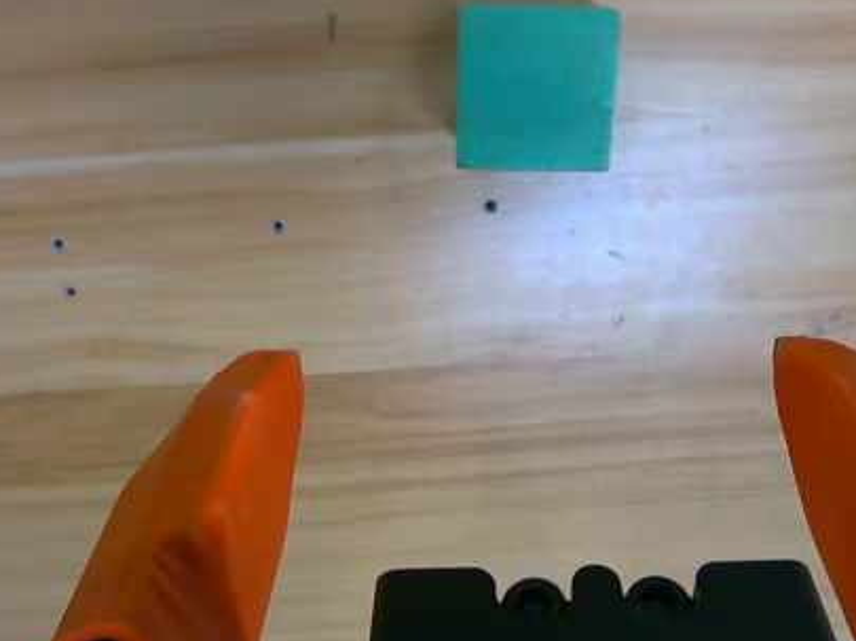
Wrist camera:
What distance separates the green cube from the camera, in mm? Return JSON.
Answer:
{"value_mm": 206}
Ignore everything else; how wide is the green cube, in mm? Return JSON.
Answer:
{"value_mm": 39}
